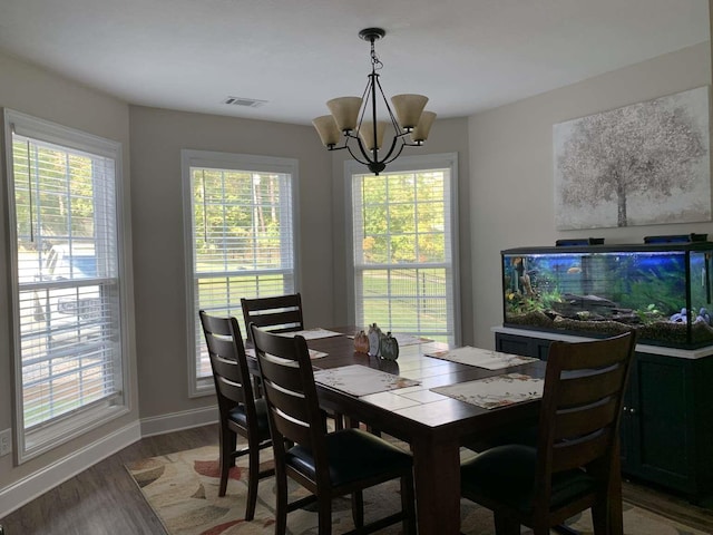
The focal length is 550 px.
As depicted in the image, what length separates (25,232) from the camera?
315 cm

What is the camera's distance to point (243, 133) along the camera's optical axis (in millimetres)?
4566

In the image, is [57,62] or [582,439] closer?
[582,439]

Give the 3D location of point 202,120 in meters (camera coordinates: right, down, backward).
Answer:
(-1.22, -1.16, -4.39)

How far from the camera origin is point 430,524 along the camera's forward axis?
179 cm

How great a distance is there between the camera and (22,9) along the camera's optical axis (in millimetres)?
2459

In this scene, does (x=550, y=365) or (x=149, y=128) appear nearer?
(x=550, y=365)

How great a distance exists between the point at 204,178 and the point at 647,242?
125 inches

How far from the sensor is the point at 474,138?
15.3 feet

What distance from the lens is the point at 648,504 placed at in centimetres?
282

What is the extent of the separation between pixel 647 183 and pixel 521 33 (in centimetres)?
126

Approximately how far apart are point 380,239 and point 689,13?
2798mm

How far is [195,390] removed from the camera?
14.3 feet

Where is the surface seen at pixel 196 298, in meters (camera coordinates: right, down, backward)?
(-1.27, 0.24, -4.39)

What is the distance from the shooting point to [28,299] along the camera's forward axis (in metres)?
3.18

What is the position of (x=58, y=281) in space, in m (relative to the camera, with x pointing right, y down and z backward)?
(-1.84, 0.09, -3.42)

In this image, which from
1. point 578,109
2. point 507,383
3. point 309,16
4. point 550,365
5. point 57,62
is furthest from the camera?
point 578,109

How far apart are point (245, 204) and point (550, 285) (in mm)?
2485

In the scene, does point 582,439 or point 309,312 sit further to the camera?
point 309,312

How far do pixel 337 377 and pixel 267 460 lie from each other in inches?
57.1

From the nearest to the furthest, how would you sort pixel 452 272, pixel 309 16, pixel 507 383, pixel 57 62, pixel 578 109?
pixel 507 383
pixel 309 16
pixel 57 62
pixel 578 109
pixel 452 272

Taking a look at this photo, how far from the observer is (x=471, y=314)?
4.76 m

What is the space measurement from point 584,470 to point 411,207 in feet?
9.85
